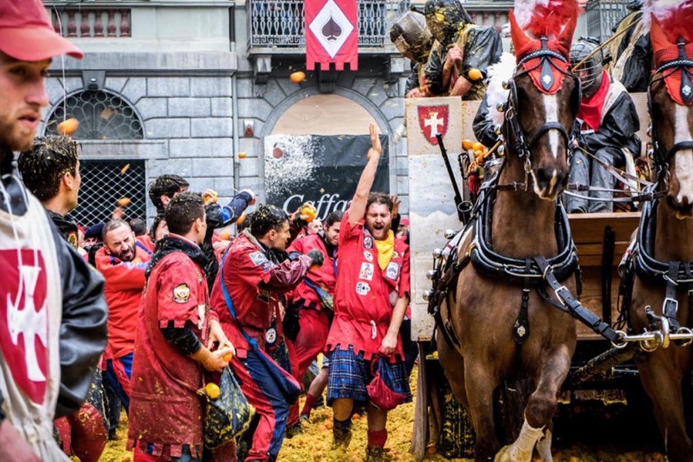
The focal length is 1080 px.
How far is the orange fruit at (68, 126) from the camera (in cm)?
982.8
